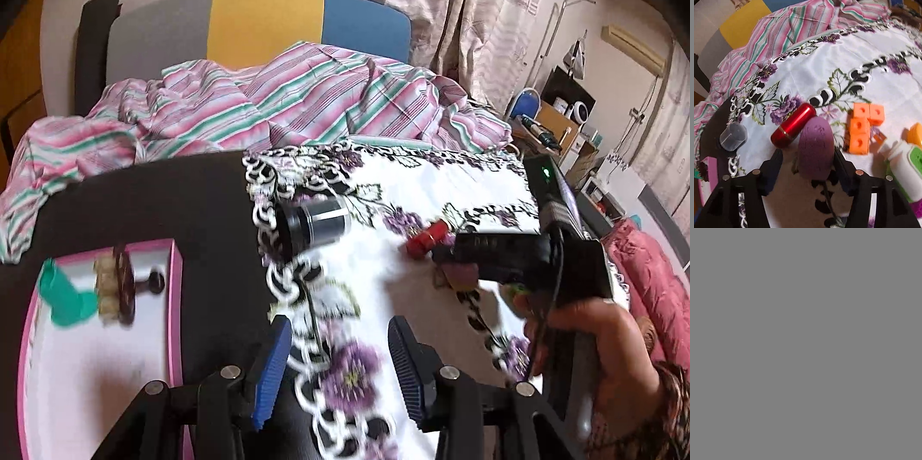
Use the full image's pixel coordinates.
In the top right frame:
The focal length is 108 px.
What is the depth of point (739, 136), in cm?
16.8
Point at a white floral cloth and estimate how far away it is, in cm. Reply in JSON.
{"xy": [860, 52], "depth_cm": 17.5}
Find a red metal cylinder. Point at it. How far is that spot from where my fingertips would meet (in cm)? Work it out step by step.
Where the fingertips would meet: pixel (807, 152), depth ≈ 12.9 cm
Red metal cylinder: pixel (793, 125), depth ≈ 13.4 cm
Ahead = object depth − fingertip depth = 13.4 − 12.9 = 0.5 cm
Right of the fingertips ≈ -1.8 cm
Down from the fingertips ≈ -3.2 cm
Distance = √(ahead² + right² + down²) = √(0.5² + (-1.8)² + (-3.2)²) = 3.7 cm
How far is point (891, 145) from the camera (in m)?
0.10
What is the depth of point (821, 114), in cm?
15.2
